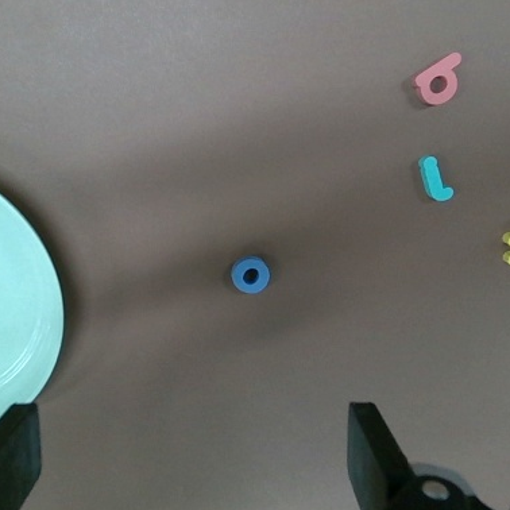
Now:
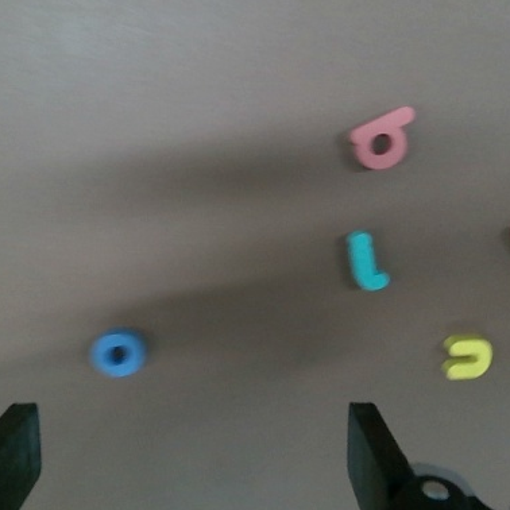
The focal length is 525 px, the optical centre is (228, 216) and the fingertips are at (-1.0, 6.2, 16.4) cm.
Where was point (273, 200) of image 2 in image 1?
[359, 139]
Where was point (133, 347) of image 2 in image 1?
[262, 269]
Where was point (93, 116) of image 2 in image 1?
[217, 89]
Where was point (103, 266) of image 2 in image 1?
[234, 205]
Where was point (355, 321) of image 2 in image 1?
[430, 227]
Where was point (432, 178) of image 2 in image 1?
[480, 107]
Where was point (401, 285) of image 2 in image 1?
[463, 194]
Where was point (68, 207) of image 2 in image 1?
[205, 160]
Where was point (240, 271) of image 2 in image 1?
[339, 198]
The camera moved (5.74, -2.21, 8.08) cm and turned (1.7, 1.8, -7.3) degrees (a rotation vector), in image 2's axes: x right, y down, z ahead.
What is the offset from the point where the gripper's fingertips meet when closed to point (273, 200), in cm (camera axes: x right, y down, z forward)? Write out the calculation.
Match in image 1: (359, 139)
Lens distortion: small
Without the rotation = (359, 139) rotated by (-1.7, -1.8, 7.3) degrees = (349, 171)
Disparity in x = 349 - 273 = 76 px
Pixels from centre = 349 - 228 = 121 px
Depth = (focal length * move right - pixels from centre * move ahead) / disparity = (525 * 5.74 - 121 * 8.08) / 76 = (3013.5 - 977.68) / 76 = 2035.82 / 76 = 26.8 cm
Right of the camera = (x - centre x) * depth / focal length = (273 - 228) * 26.8 / 525 = 2.3 cm
Down from the camera = (y - centre y) * depth / focal length = (200 - 216) * 26.8 / 525 = -0.8 cm
Offset = (right, down, depth) - fingertips = (2.3, -0.8, 26.8) - (-1.0, 6.2, 16.4) = (3.3, -7.0, 10.4) cm
Between the fingers? no
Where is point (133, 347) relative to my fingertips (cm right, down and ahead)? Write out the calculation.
Match in image 1: (262, 269)
Lens distortion: small
Without the rotation = (262, 269) rotated by (-1.7, -1.8, 7.3) degrees = (238, 288)
Disparity in x = 238 - 133 = 105 px
Pixels from centre = 238 - 228 = 10 px
Depth = (focal length * move right - pixels from centre * move ahead) / disparity = (525 * 5.74 - 10 * 8.08) / 105 = (3013.5 - 80.8) / 105 = 2932.7 / 105 = 27.9 cm
Right of the camera = (x - centre x) * depth / focal length = (133 - 228) * 27.9 / 525 = -5.0 cm
Down from the camera = (y - centre y) * depth / focal length = (347 - 216) * 27.9 / 525 = 7.0 cm
Offset = (right, down, depth) - fingertips = (-5.0, 7.0, 27.9) - (-1.0, 6.2, 16.4) = (-4.0, 0.8, 11.5) cm
Between the fingers? no
